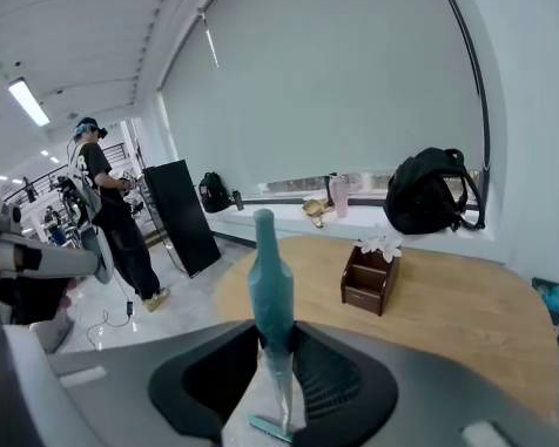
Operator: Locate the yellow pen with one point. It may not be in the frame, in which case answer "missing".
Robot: missing
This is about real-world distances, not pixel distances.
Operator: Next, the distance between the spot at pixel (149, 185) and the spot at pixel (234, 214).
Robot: 2.8 ft
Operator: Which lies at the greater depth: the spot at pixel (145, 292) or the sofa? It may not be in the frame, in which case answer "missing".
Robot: missing
